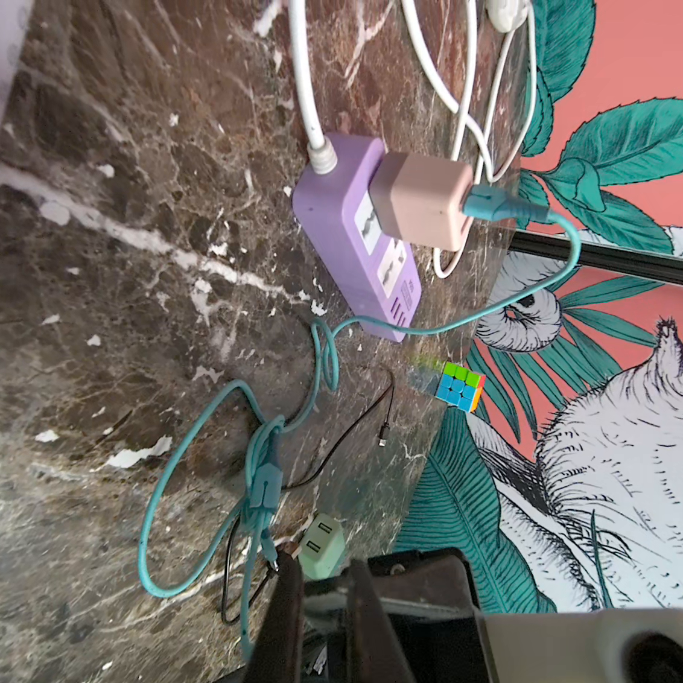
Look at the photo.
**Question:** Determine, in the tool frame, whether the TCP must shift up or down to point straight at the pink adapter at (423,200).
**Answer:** It's up in the gripper's frame.

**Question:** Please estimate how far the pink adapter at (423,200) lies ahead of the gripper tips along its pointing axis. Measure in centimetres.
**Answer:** 14.3 cm ahead.

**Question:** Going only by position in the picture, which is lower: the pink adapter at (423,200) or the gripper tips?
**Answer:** The gripper tips are lower in the picture.

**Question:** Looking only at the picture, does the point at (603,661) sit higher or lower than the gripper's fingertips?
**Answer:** The point at (603,661) is lower in the picture.

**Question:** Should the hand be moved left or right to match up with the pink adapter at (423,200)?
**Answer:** For the pink adapter at (423,200), it's right.

